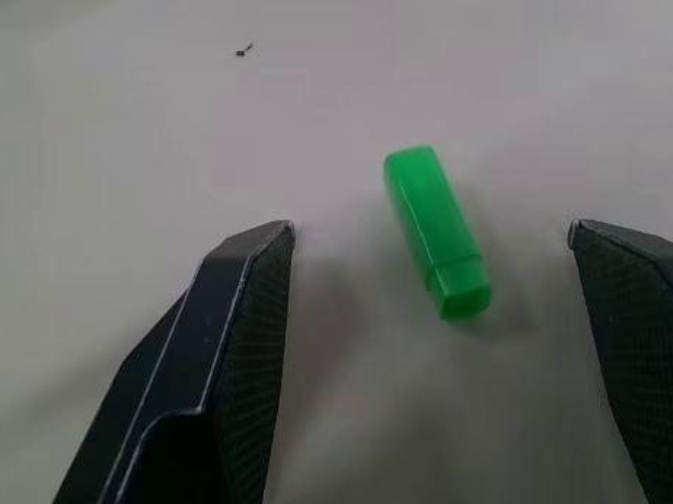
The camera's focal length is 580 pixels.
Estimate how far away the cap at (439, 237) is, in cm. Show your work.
Physical span ≈ 3.3 cm
Endpoints: (402, 148), (473, 316)
Span in pixels = √((473 - 402)² + (316 - 148)²) = 182 px
Distance = focal length × physical span / span in pixels = 580 × 3.3 / 182 = 10.5 cm
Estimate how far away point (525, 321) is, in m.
0.099
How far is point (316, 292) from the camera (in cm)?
10.5
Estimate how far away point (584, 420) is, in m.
0.089
